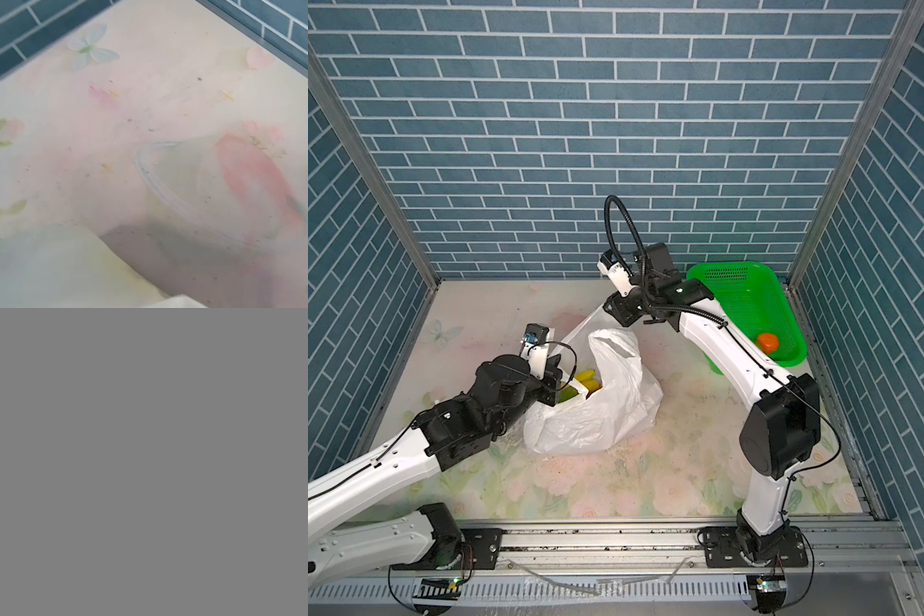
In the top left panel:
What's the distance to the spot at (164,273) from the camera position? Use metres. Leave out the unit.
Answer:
0.351
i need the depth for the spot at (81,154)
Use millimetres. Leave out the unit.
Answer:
479
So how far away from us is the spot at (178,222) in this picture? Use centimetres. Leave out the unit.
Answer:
37.6
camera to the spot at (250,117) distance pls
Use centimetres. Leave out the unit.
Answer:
42.4
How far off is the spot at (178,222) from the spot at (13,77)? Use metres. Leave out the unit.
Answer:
0.420
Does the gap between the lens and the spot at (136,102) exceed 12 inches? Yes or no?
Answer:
Yes.
